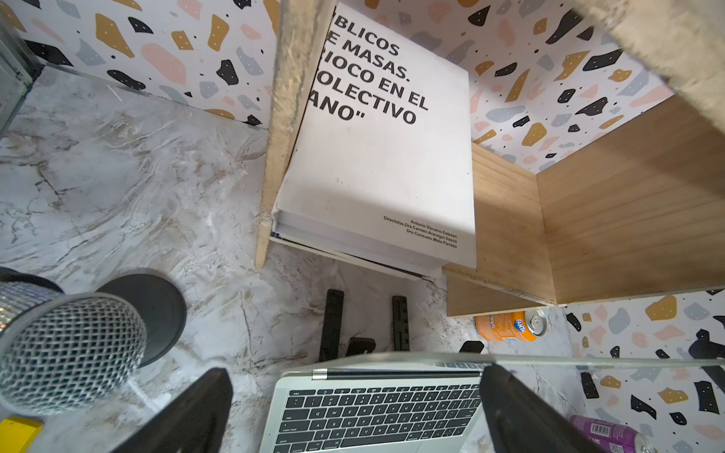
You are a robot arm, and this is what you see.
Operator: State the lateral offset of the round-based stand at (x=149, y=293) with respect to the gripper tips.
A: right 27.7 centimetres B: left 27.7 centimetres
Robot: B
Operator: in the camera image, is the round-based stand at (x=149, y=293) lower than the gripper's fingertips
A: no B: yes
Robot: A
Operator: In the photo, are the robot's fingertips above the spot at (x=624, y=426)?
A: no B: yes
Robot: B
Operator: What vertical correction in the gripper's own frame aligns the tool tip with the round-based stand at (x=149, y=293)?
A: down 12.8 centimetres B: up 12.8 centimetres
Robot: A
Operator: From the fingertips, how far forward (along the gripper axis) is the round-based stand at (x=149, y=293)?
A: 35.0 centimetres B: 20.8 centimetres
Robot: B
